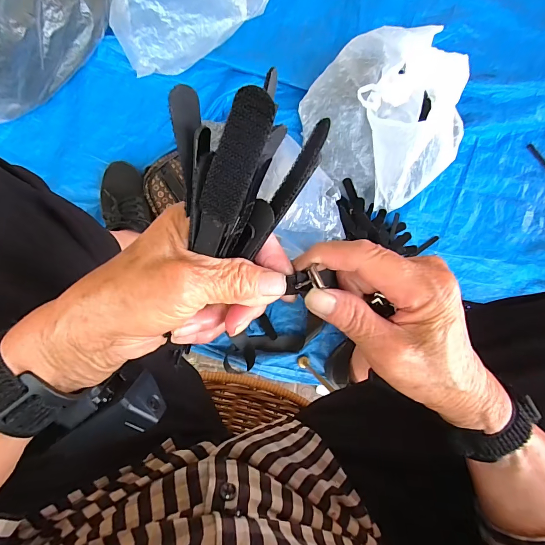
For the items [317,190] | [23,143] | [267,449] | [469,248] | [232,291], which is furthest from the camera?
[469,248]

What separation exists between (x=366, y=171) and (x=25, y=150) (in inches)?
25.02

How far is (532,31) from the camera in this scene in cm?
70.8

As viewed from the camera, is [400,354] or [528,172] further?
[528,172]

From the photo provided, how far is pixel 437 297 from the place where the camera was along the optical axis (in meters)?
0.168

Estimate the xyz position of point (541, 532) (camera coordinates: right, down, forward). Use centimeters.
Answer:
(16.9, 16.3, 21.0)

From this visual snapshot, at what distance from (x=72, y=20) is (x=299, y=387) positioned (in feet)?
2.543

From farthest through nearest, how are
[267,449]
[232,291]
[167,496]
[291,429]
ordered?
1. [291,429]
2. [267,449]
3. [167,496]
4. [232,291]

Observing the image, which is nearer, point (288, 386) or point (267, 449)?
point (267, 449)

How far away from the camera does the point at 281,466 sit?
0.273 meters

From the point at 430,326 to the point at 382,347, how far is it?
27 mm

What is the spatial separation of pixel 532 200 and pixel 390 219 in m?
0.327

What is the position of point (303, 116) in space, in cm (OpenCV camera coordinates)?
(6.1, -30.4, 65.3)

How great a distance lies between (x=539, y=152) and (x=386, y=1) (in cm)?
45.1

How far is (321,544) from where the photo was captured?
230 mm

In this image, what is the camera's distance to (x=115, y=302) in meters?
0.155

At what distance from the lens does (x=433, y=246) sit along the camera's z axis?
0.711 meters

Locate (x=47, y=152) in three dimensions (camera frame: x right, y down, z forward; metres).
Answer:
(-0.421, -0.225, 0.627)

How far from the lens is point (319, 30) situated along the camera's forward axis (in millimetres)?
683

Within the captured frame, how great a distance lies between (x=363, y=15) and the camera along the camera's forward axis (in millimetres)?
681

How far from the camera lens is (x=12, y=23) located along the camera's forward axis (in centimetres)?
48.1

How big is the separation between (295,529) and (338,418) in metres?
0.159
